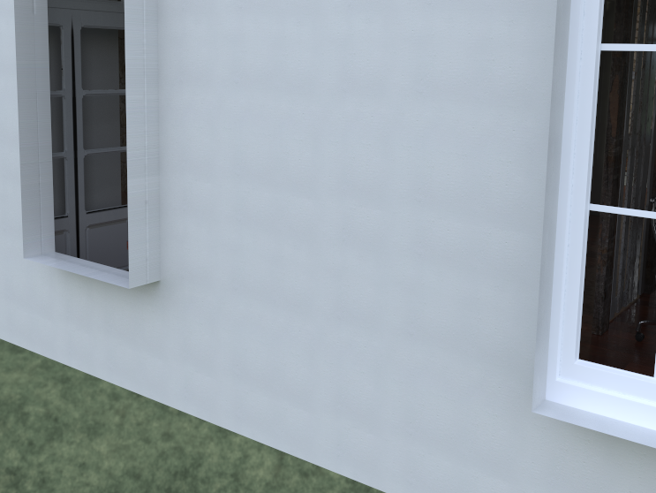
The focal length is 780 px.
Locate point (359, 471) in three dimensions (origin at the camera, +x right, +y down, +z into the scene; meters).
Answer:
(0.15, 1.02, 3.66)

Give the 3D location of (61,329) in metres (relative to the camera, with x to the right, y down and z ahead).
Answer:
(-1.63, 0.50, 4.93)

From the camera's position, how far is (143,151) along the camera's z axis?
4.04 m

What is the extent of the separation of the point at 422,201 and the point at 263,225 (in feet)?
2.94

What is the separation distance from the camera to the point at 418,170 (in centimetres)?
318

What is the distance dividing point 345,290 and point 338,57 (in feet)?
3.37

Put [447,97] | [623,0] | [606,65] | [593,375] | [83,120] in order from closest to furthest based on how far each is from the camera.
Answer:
1. [593,375]
2. [447,97]
3. [623,0]
4. [83,120]
5. [606,65]

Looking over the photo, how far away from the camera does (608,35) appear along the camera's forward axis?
931 centimetres

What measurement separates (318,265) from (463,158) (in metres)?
0.90

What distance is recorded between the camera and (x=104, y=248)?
5.99m

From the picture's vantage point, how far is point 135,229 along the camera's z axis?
408 centimetres

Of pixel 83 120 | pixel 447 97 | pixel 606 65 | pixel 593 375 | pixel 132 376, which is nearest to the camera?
pixel 593 375

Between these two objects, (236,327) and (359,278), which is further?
(236,327)

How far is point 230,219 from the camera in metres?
3.88

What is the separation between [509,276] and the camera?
302cm

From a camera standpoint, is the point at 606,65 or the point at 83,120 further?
the point at 606,65

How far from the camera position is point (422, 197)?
319 centimetres

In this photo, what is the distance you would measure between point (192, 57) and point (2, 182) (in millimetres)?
1926

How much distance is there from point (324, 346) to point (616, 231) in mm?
2977

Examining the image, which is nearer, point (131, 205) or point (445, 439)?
point (445, 439)

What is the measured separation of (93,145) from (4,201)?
1195 mm

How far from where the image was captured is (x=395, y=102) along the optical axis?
3185 mm

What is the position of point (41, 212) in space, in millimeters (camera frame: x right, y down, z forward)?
(-1696, -206, 4716)
